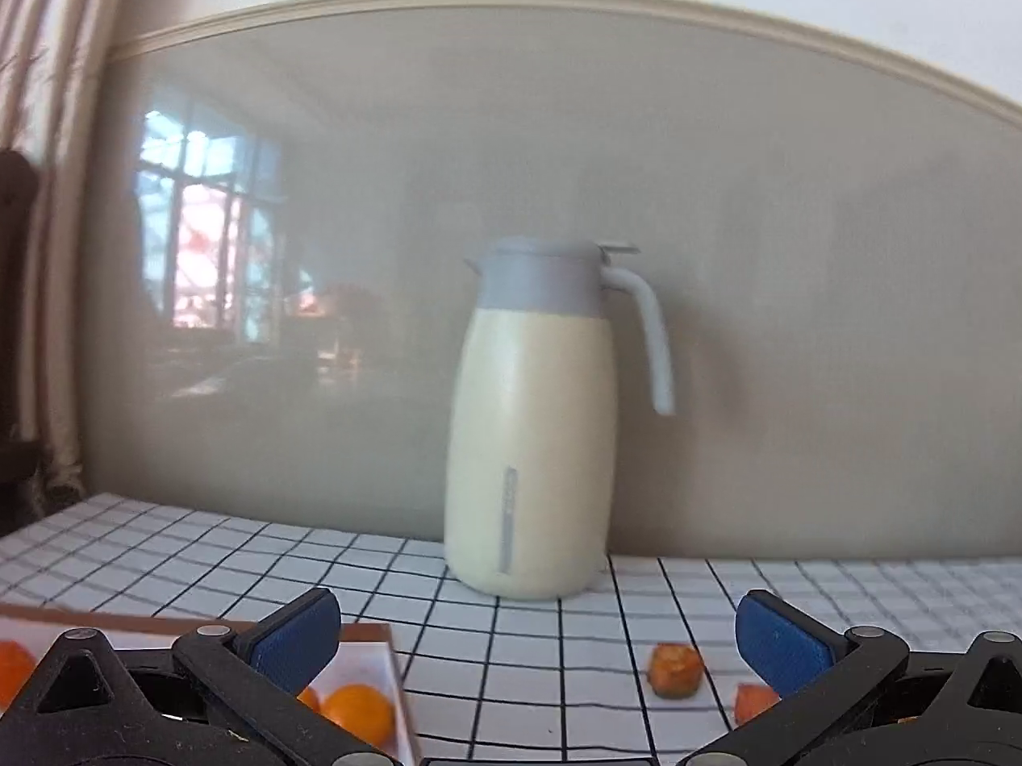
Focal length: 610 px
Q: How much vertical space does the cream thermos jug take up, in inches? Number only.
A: 10.3
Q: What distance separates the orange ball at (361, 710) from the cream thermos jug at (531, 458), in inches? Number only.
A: 9.0
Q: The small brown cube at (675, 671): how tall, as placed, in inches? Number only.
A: 0.9
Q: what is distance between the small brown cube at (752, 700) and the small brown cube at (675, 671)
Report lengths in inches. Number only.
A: 2.1
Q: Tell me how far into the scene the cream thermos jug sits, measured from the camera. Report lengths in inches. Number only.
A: 17.4
